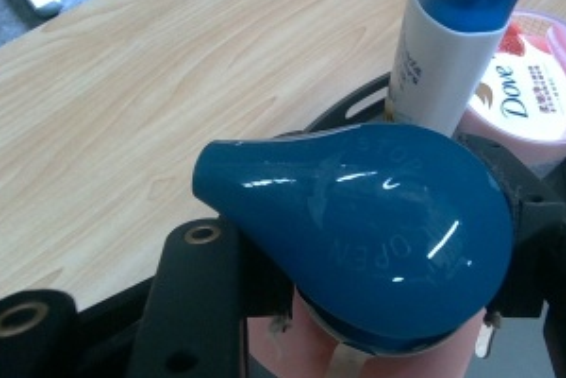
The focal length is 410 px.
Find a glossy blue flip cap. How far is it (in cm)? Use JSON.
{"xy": [366, 203], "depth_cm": 7.0}
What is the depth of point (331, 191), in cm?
7.1
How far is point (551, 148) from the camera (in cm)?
21.6
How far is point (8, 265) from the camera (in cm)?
25.0
